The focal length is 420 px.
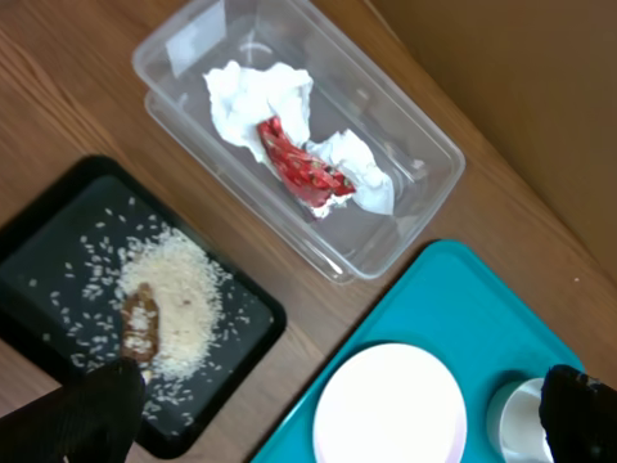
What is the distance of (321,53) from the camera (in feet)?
1.611

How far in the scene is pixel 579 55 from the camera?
39.1cm

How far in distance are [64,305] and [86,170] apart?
141 mm

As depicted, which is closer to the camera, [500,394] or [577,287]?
[500,394]

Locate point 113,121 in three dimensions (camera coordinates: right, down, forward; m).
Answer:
(-0.219, -0.124, 0.490)

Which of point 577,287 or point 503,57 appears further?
point 577,287

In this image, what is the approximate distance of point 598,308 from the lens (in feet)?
1.897

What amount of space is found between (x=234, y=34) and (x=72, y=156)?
9.15 inches

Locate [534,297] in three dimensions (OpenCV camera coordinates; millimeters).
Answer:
(317, 93, 559)

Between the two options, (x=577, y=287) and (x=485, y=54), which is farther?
(x=577, y=287)

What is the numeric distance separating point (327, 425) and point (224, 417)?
0.114 metres

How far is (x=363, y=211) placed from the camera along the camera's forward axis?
1.721ft

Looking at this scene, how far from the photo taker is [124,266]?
463 millimetres

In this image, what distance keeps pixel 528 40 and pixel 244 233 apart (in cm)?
37.8

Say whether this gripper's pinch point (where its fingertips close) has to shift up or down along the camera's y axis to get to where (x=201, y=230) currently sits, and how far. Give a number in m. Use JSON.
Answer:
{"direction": "up", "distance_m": 0.035}

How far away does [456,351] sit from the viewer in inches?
20.52

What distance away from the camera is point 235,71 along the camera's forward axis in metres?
0.495

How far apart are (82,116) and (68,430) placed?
48.8 centimetres

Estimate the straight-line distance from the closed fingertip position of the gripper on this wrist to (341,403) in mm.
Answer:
414

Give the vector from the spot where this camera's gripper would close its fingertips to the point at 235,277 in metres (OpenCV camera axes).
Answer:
(-0.088, 0.018, 0.388)

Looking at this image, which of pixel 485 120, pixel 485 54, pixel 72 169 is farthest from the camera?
pixel 485 120

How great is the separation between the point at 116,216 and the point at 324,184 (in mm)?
230

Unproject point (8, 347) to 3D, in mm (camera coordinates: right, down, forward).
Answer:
(-294, 114, 433)

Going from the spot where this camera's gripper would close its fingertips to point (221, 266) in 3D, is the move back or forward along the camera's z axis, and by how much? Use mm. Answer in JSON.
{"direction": "forward", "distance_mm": 388}

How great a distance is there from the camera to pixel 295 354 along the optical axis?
19.08 inches

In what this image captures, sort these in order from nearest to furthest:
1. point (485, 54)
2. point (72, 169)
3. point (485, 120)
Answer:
point (72, 169) < point (485, 54) < point (485, 120)

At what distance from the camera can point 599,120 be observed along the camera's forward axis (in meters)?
0.416
